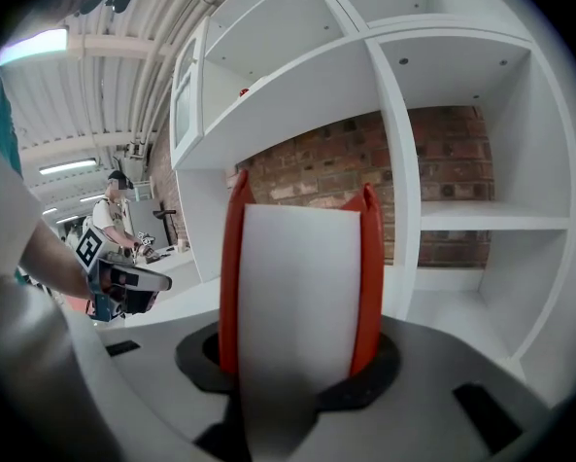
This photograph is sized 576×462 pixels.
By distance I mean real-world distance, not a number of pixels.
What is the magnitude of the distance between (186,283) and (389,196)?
4.402 ft

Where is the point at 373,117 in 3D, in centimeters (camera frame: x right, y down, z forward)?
(25.6, -34.0, 33.9)

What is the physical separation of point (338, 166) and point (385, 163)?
145 mm

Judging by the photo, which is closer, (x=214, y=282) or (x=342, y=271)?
(x=342, y=271)

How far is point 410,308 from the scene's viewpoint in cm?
28.2

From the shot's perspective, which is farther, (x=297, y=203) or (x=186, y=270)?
(x=186, y=270)

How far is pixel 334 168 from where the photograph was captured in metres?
0.46

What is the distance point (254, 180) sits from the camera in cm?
67.5

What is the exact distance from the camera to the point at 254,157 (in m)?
0.64

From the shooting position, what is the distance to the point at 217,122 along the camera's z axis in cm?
28.0

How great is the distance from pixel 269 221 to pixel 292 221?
0.035 feet

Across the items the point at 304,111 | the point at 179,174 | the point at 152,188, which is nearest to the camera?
the point at 304,111

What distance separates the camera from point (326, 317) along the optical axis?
6.1cm

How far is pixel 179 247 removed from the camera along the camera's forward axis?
130.0cm

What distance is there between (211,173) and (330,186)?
0.54 meters

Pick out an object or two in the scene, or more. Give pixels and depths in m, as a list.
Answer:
- book (299, 274): 0.062 m

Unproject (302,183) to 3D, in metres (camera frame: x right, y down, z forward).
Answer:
(0.055, -0.180, 0.537)

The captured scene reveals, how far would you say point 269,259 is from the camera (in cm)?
6.2
